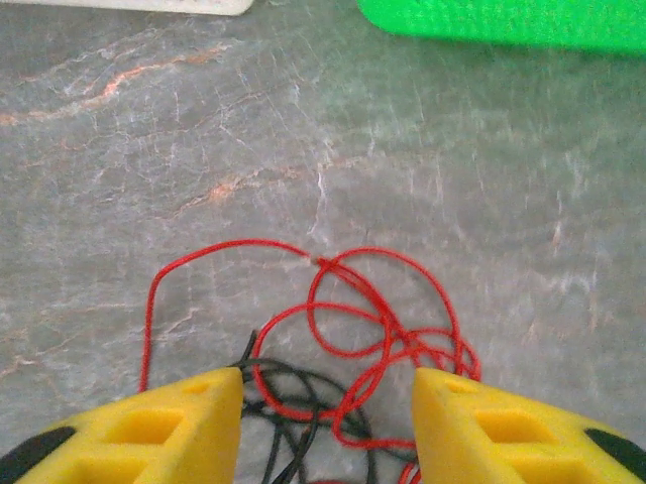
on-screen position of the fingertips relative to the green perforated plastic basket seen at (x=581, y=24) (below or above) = below
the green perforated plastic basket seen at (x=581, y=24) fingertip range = 23 centimeters
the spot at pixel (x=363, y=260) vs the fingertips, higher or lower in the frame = higher
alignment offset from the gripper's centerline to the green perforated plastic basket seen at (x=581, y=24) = 14 centimeters right; 8 centimeters up
